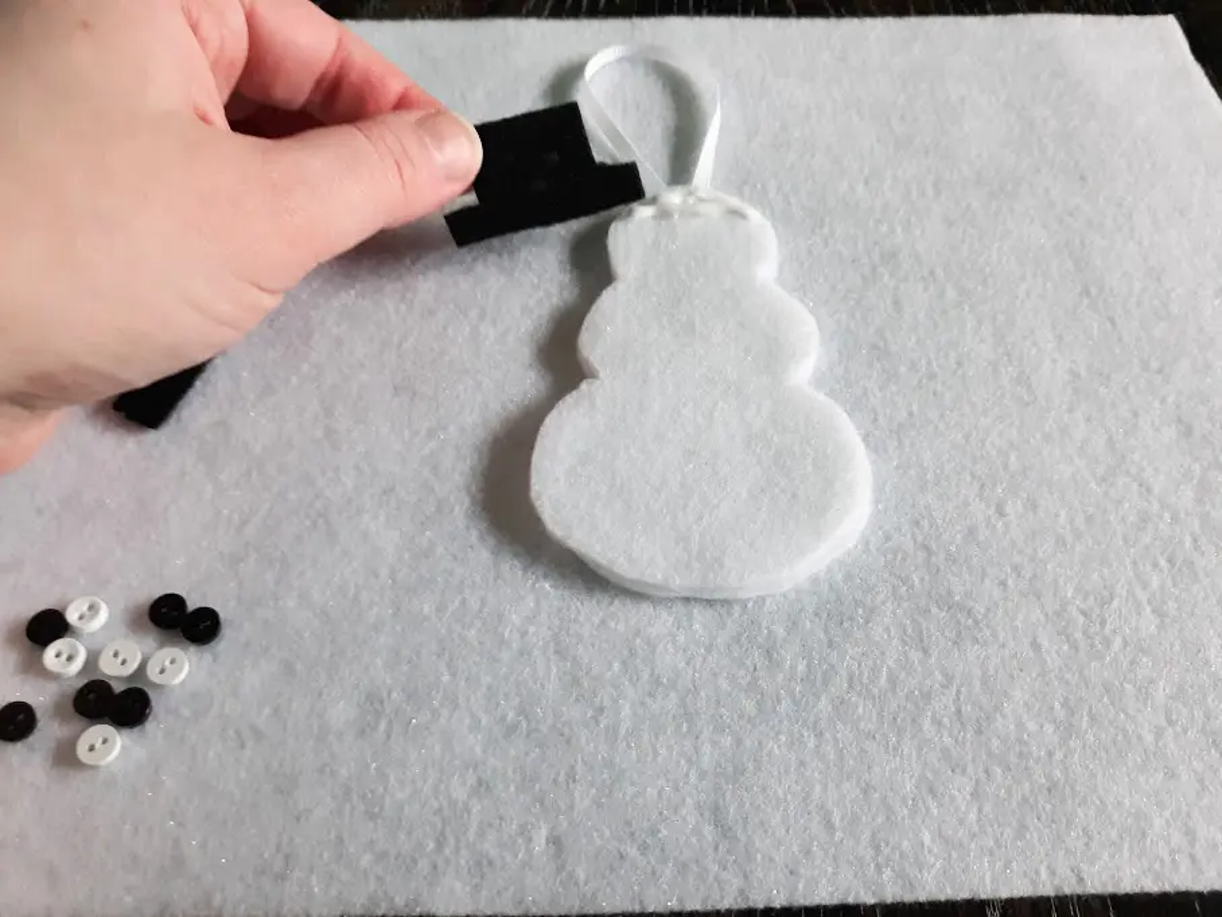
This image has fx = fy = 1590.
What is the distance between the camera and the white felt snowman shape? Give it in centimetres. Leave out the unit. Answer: 36.7
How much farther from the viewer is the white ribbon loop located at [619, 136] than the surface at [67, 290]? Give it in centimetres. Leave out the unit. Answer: 9.2
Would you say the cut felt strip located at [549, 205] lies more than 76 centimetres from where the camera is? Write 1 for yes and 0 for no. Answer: 0
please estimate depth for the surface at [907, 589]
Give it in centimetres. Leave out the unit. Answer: 35.4
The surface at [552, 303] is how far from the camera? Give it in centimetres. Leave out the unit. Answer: 39.3
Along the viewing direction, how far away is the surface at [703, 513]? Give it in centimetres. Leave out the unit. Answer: 35.5
